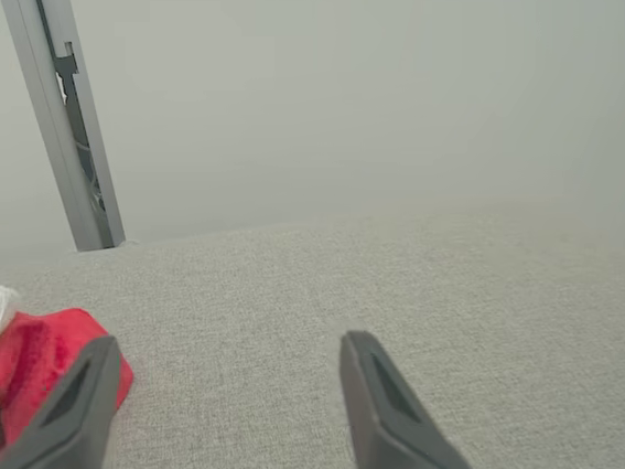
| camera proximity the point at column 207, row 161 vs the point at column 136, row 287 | point at column 136, row 287 |
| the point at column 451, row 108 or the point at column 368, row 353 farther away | point at column 451, row 108 |
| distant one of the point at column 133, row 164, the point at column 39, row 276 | point at column 133, row 164 |
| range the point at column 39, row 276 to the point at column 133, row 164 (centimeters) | 33 |
